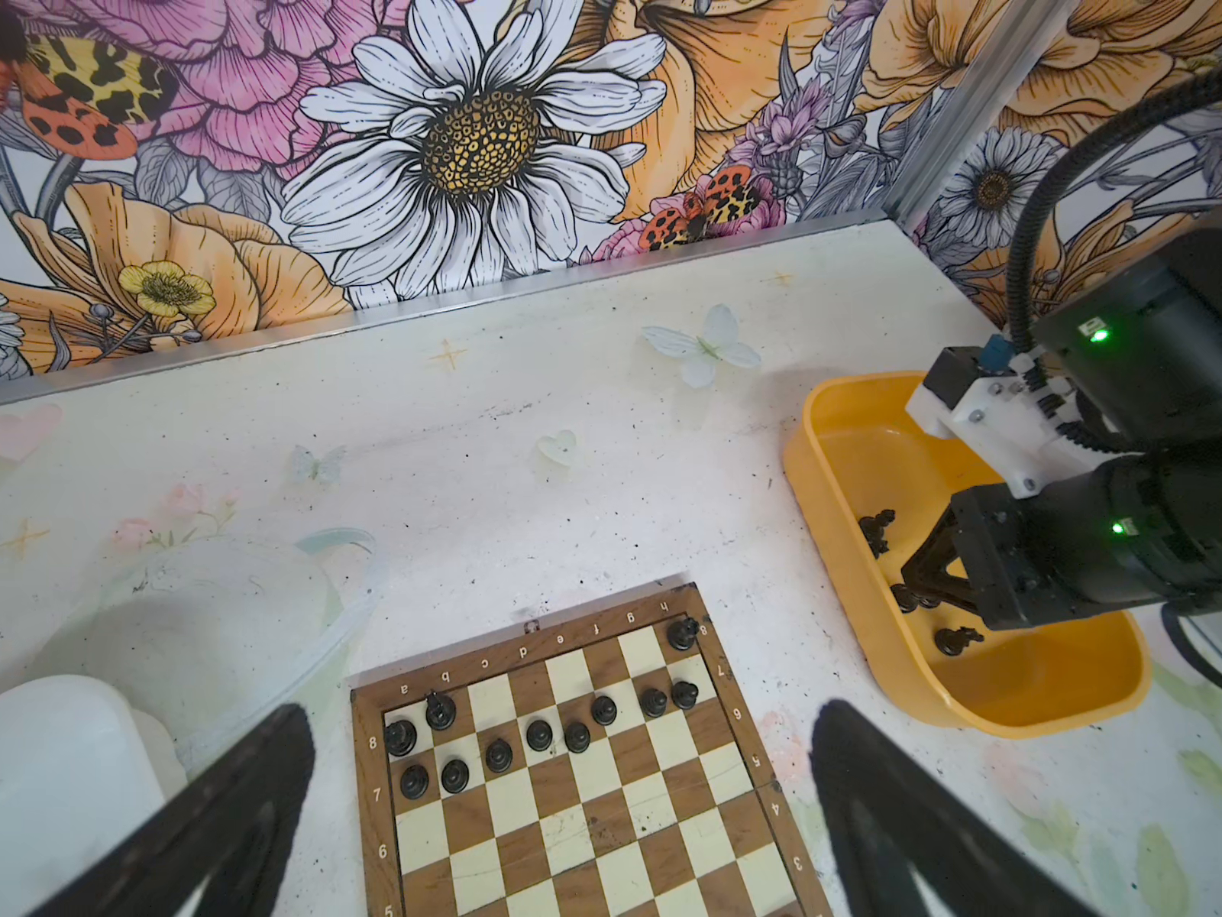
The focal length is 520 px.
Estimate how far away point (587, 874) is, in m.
0.283
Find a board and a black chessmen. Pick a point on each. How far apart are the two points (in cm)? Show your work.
Board: pixel (641, 826), depth ≈ 29.6 cm
Black chessmen: pixel (412, 781), depth ≈ 29.2 cm
Offset in the image plane ≈ 13.3 cm
Depth offset = 29.6 - 29.2 = 0.4 cm
Distance = √(offset in the image plane² + depth offset²) = √(13.3² + 0.4²) = 13.3 cm
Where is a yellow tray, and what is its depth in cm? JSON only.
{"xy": [1049, 679], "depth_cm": 36.3}
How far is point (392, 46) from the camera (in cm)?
36.3
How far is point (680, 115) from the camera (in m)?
0.486
